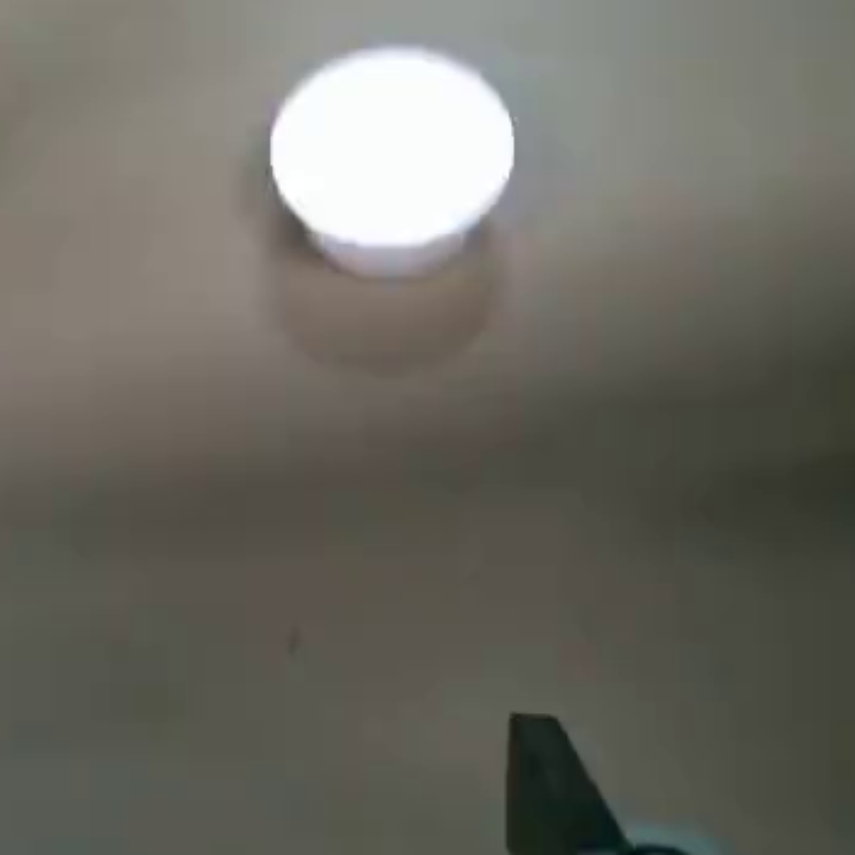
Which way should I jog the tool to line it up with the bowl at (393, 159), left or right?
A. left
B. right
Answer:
B
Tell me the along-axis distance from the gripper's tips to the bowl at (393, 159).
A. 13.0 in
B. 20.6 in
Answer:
A
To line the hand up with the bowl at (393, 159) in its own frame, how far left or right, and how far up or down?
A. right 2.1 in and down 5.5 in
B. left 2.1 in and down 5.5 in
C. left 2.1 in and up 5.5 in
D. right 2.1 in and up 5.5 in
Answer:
D
